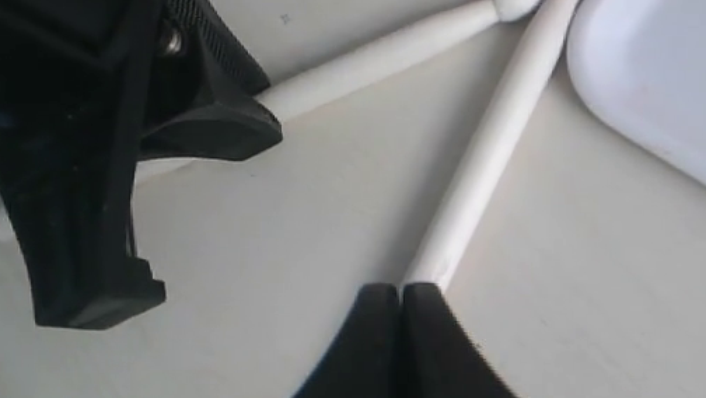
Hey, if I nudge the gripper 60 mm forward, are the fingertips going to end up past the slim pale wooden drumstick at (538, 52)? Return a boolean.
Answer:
false
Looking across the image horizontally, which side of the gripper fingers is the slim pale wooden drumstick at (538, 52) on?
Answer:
right
